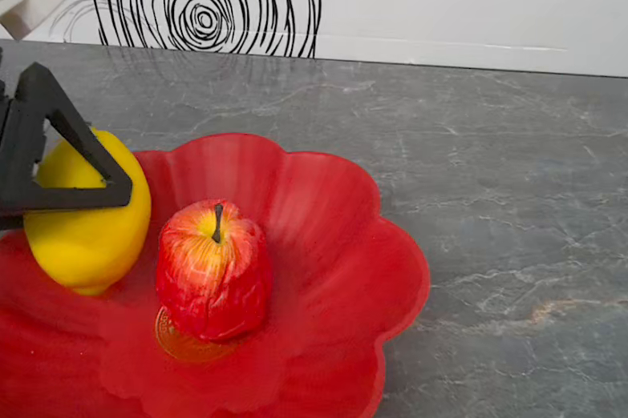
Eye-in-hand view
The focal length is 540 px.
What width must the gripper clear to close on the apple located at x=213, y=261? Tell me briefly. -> roughly 0.064 meters
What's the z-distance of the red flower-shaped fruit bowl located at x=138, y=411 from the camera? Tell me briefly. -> I'd estimate 0.294 meters.
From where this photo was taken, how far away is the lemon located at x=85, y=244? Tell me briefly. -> 0.286 meters, roughly.
